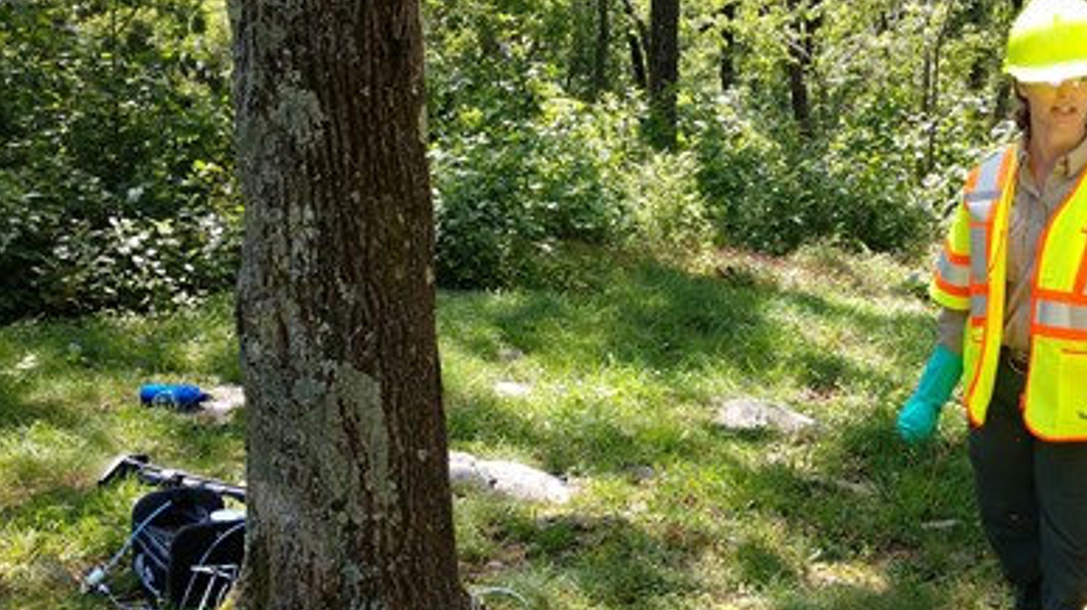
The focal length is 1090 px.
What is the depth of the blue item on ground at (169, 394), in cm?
580.1
